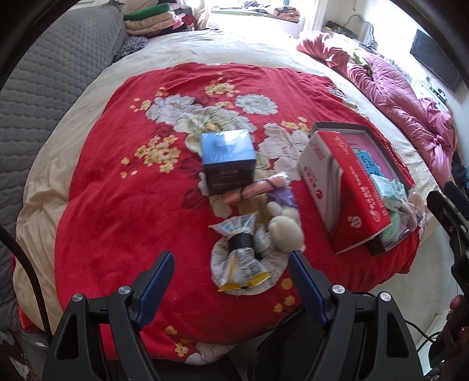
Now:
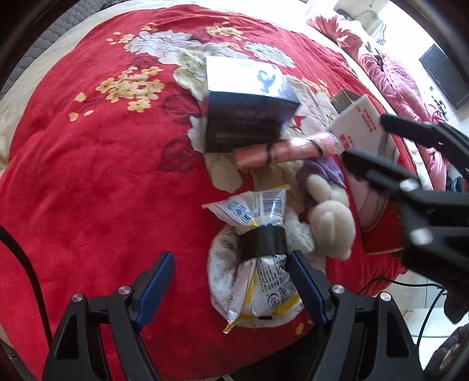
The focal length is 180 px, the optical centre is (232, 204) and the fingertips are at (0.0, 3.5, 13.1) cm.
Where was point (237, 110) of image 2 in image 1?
[220, 171]
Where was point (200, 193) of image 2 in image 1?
[207, 219]
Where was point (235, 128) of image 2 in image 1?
[223, 180]
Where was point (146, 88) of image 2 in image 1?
[168, 154]
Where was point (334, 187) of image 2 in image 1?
[285, 207]
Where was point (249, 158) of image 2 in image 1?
[230, 198]
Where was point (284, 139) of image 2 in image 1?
[254, 181]
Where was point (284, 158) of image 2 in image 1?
[251, 195]
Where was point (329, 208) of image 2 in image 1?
[274, 220]
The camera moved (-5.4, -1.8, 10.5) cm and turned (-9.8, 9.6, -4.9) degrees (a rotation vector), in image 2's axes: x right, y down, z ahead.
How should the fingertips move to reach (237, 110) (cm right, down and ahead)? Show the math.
Match in image 1: (220, 171)
Lens distortion: noticeable, but triangulation still works here
Corrected for the turn = (220, 171) rotated by (9.8, -9.6, 4.9) degrees = (192, 134)
Disparity in x = 192 - 237 = -45 px
Pixels from centre = 192 - 232 = -40 px
Depth = (focal length * move right - pixels from centre * move ahead) / disparity = (180 * (-5.4) - (-40) * 10.5) / (-45) = (-972 - (-420)) / (-45) = -552 / (-45) = 12.3 cm
Right of the camera ~ 0.4 cm
Down from the camera ~ -7.1 cm
Offset = (right, down, depth) - fingertips = (0.4, -7.1, 12.3) - (0.0, 3.5, 13.1) = (0.4, -10.6, -0.8) cm
Between the fingers? no
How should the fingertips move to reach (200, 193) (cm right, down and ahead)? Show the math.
Match in image 1: (207, 219)
Lens distortion: small
Corrected for the turn = (207, 219) rotated by (9.8, -9.6, 4.9) degrees = (175, 184)
Disparity in x = 175 - 200 = -25 px
Pixels from centre = 175 - 232 = -57 px
Depth = (focal length * move right - pixels from centre * move ahead) / disparity = (180 * (-5.4) - (-57) * 10.5) / (-25) = (-972 - (-598.5)) / (-25) = -373.5 / (-25) = 14.9 cm
Right of the camera = (x - centre x) * depth / focal length = (200 - 232) * 14.9 / 180 = -2.6 cm
Down from the camera = (y - centre y) * depth / focal length = (193 - 204) * 14.9 / 180 = -0.9 cm
Offset = (right, down, depth) - fingertips = (-2.6, -0.9, 14.9) - (0.0, 3.5, 13.1) = (-2.6, -4.4, 1.8) cm
Between the fingers? no
